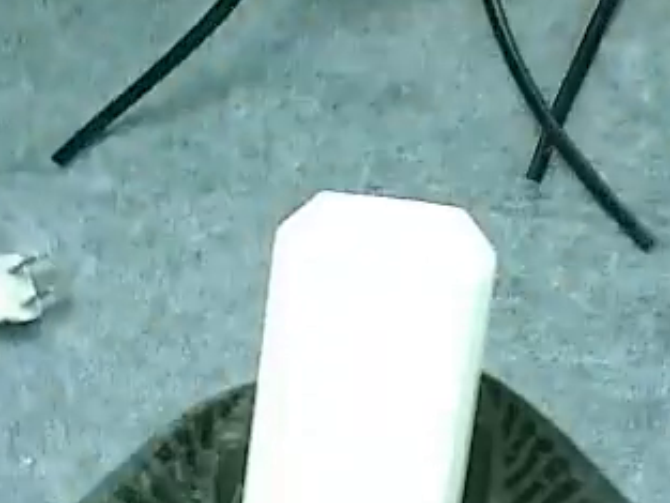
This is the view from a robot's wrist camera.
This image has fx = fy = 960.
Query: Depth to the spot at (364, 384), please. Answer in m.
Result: ~0.109 m
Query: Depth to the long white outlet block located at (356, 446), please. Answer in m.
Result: ~0.110 m
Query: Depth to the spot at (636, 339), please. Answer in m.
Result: ~0.267 m
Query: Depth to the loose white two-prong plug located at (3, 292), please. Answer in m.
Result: ~0.336 m
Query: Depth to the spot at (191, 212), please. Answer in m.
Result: ~0.315 m
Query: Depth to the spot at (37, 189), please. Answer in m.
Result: ~0.335 m
